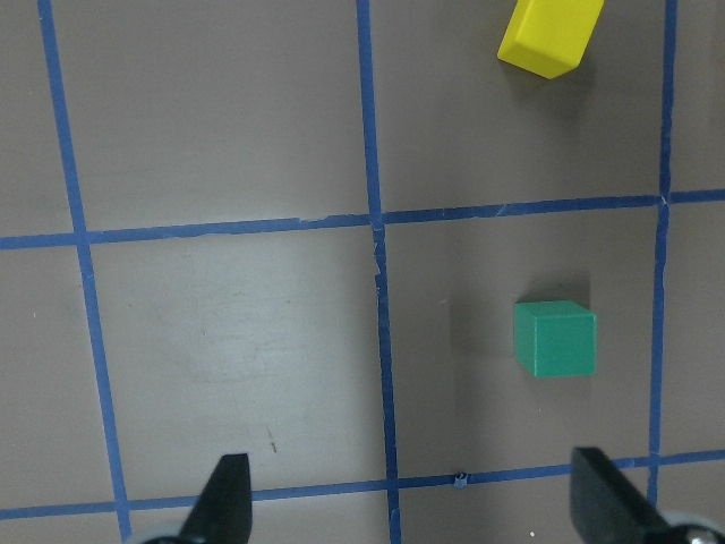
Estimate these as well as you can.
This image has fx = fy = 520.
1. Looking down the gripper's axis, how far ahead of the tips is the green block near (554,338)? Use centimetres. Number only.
24.4
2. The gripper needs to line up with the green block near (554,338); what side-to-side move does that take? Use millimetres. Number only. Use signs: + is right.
133
